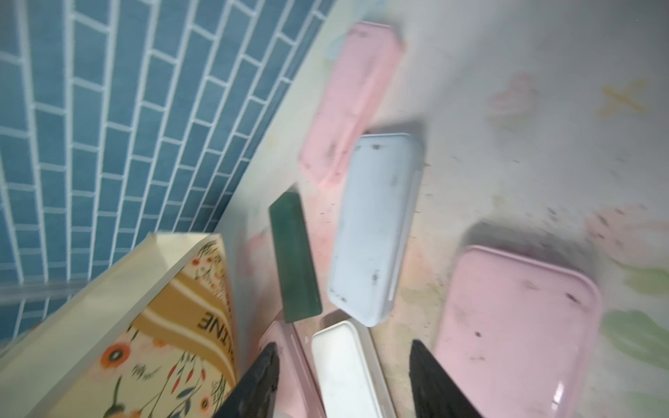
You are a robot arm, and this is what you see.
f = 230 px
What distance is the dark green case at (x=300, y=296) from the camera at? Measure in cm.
35.0 cm
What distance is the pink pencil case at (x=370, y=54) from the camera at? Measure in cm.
28.4 cm
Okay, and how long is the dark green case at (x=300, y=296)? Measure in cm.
18.9 cm
